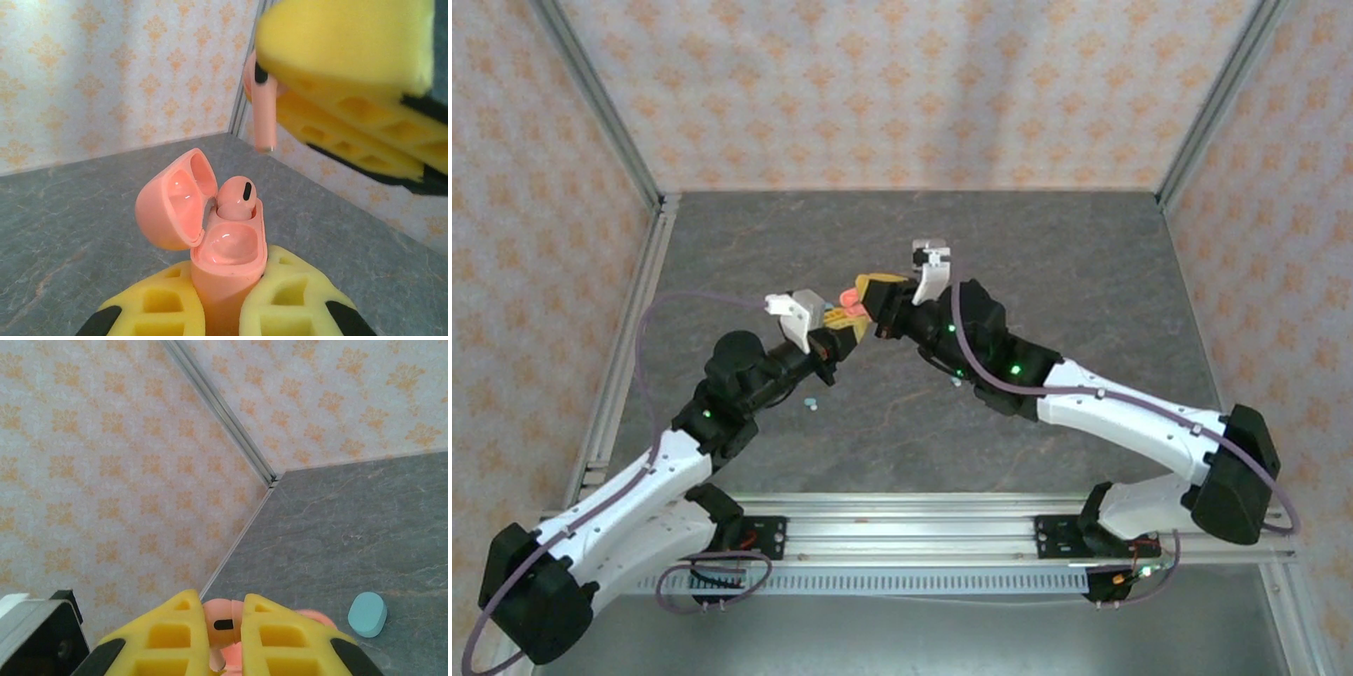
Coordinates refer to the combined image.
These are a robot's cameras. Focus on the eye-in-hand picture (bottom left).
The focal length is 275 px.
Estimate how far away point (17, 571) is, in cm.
50.1
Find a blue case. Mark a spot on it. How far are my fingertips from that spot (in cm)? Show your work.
Where the fingertips would meet: pixel (228, 608), depth: about 9.3 cm
Blue case: pixel (368, 614), depth: about 36.6 cm
Ahead = object depth - fingertip depth = 36.6 - 9.3 = 27.3 cm
Right of the fingertips: about 19.0 cm
Down from the fingertips: about 11.2 cm
Total distance = sqrt(ahead^2 + right^2 + down^2) = sqrt(27.3^2 + 19.0^2 + 11.2^2) = 35.1 cm
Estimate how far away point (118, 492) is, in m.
0.613
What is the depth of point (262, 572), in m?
0.580
